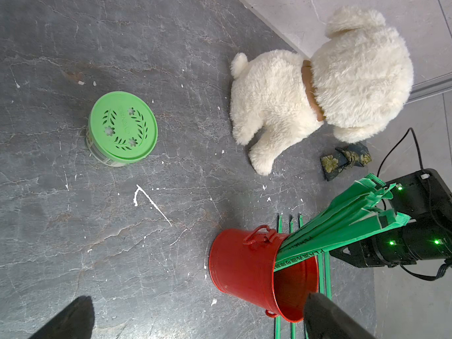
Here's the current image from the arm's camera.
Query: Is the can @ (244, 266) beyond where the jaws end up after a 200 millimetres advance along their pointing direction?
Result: no
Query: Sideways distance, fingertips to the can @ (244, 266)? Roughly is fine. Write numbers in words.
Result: fifty-four millimetres right
